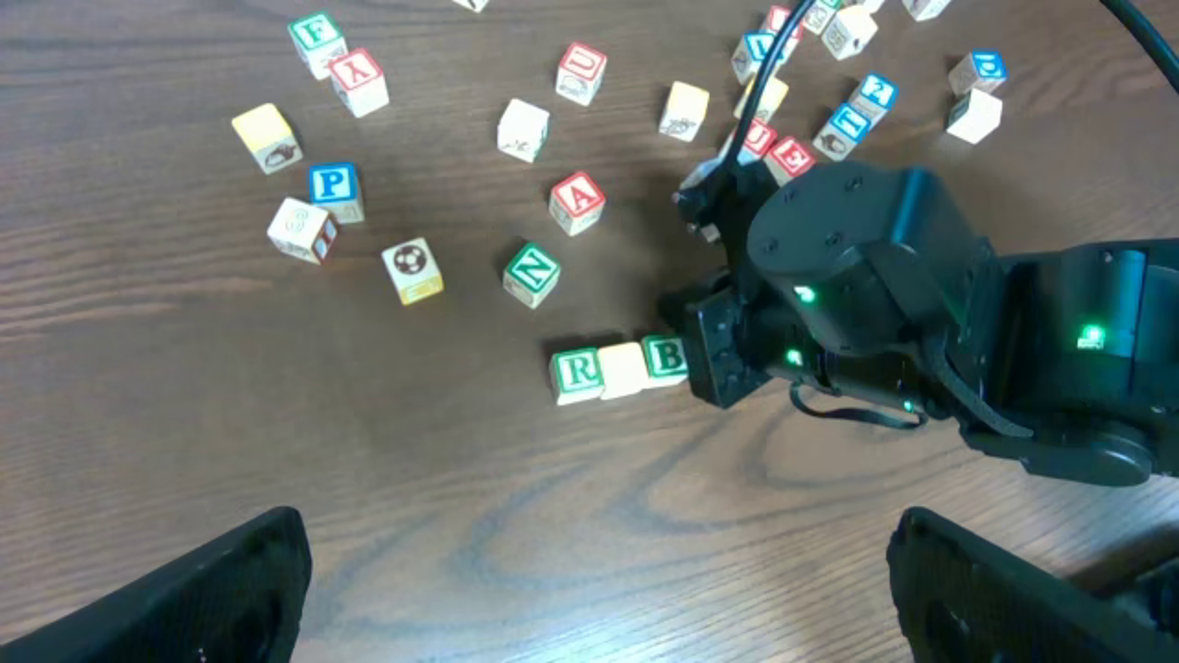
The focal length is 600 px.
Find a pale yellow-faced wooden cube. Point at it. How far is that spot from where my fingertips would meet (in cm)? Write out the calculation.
Where the fingertips would meet: pixel (587, 544), depth ≈ 9.5 cm
Pale yellow-faced wooden cube: pixel (619, 358), depth ≈ 40.2 cm
Ahead = object depth − fingertip depth = 40.2 − 9.5 = 30.7 cm
Right of the fingertips ≈ 1.8 cm
Down from the fingertips ≈ -1.7 cm
Total distance = √(ahead² + right² + down²) = √(30.7² + 1.8² + (-1.7)²) = 30.8 cm
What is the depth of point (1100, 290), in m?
0.22
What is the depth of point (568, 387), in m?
0.39
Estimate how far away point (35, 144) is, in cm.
40.4
